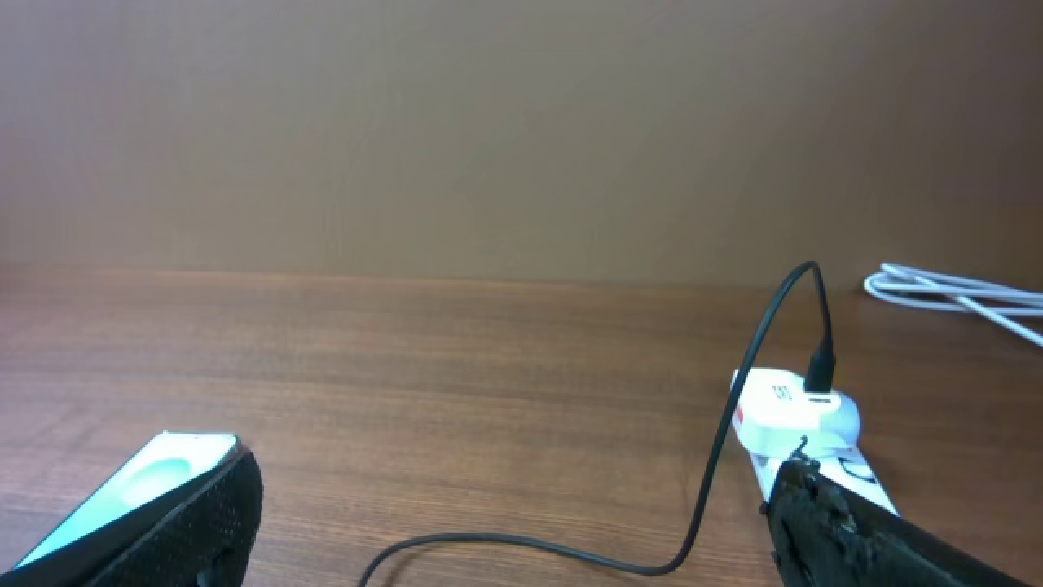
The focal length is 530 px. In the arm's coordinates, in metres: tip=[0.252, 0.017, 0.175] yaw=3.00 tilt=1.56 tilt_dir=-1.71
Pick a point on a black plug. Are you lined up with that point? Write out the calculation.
Black plug: at (822, 362)
Spot straight below the gripper: below the picture
Gap right in the picture: about 0.186 m
Gap up in the picture: about 0.209 m
Picture right, in the arm's axes = (cos(yaw), sin(yaw)) = (cos(3.00), sin(3.00)) = (-0.990, 0.141)
Picture up, in the arm's axes = (-sin(yaw), cos(yaw)) = (-0.141, -0.990)
Move = gap right * picture right + gap up * picture up = 0.186 * (-0.990, 0.141) + 0.209 * (-0.141, -0.990) = (-0.214, -0.181) m
Target = tip + move = (0.252, 0.017) + (-0.214, -0.181) = (0.038, -0.164) m
Distance to move = sqrt((-0.214)^2 + (-0.181)^2) = 0.280 m
Lined up (within 0.02 m)? 0.280 >= 0.02, so no
